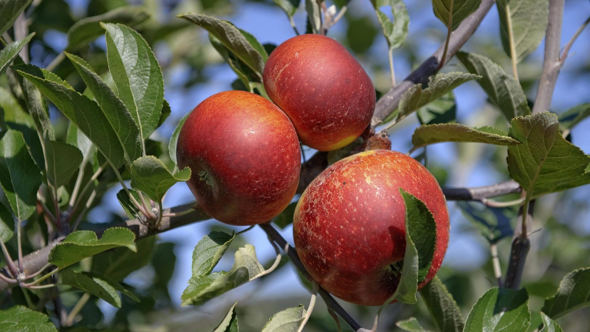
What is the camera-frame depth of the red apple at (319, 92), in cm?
109.5
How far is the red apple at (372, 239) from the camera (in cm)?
107.4
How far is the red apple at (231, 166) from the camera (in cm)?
107.7
